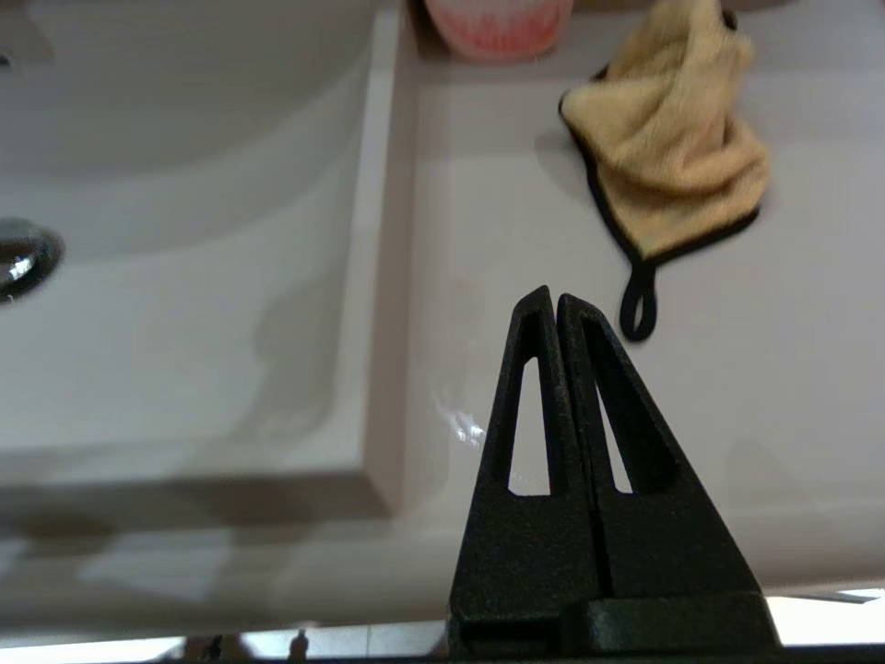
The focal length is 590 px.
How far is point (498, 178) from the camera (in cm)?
37.7
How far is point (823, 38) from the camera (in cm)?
44.7
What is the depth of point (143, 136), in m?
0.433
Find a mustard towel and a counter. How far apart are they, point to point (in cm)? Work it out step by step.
Mustard towel: pixel (670, 147), depth ~ 31.9 cm
Counter: pixel (846, 370), depth ~ 30.2 cm
Offset across the image ~ 14.7 cm
Depth offset = 31.9 - 30.2 = 1.7 cm
Total distance = sqrt(offset across the image**2 + depth offset**2) = sqrt(14.7**2 + 1.7**2) = 14.8 cm
